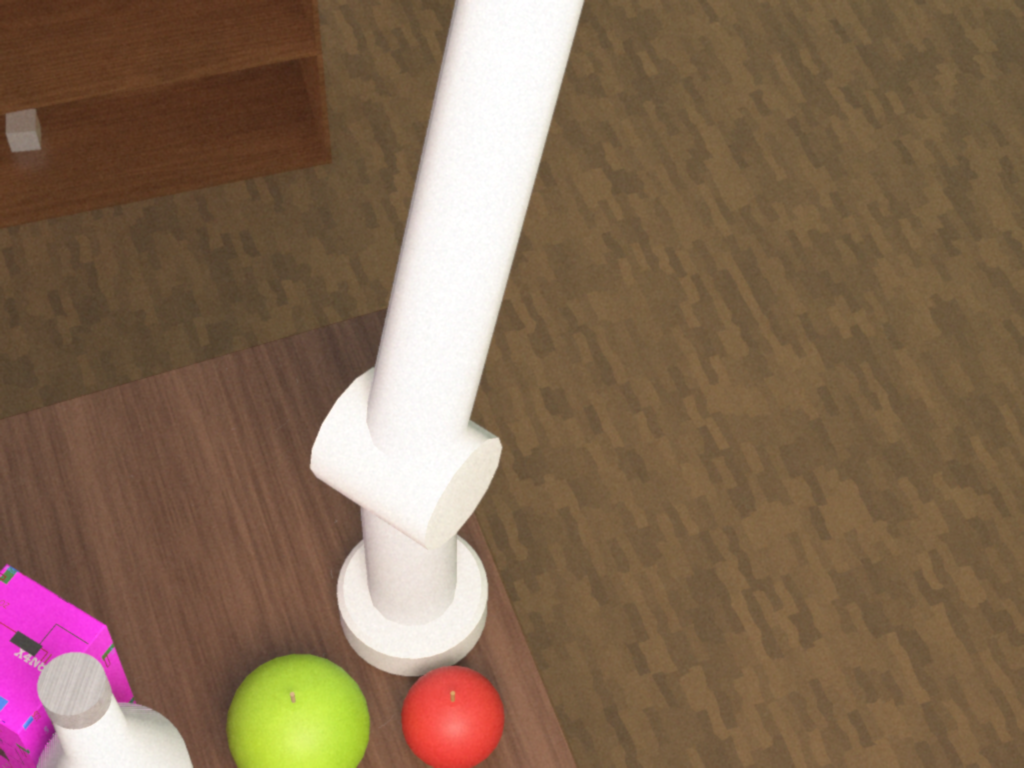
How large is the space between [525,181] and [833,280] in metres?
1.42

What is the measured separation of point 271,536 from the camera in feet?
3.93

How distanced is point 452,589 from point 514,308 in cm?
109.8

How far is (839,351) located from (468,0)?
1442mm

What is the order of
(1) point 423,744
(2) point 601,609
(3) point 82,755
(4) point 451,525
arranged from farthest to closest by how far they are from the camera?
(2) point 601,609 > (1) point 423,744 > (4) point 451,525 > (3) point 82,755

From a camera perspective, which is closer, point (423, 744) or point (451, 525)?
point (451, 525)

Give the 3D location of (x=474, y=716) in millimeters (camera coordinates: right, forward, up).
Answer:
(-22, 1080, -194)

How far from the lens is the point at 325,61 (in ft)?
7.86

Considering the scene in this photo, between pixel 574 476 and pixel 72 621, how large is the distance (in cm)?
118.4

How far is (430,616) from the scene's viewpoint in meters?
1.12

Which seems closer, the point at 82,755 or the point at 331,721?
the point at 82,755

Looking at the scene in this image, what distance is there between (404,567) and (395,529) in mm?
46

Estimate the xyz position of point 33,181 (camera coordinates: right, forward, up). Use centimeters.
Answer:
(-58.7, 227.3, 24.9)

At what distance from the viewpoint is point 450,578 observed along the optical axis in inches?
43.56

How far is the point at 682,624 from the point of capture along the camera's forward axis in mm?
1988

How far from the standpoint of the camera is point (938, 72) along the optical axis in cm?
241.3

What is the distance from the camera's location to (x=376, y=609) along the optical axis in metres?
1.14

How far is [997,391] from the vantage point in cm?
215.5

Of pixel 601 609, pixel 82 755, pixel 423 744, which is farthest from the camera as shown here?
pixel 601 609

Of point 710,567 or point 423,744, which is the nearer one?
point 423,744

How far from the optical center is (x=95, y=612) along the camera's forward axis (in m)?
1.17

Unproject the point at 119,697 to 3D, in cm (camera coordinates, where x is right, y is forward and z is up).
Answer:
(-21.1, 99.5, -16.8)

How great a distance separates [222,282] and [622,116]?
1.819ft
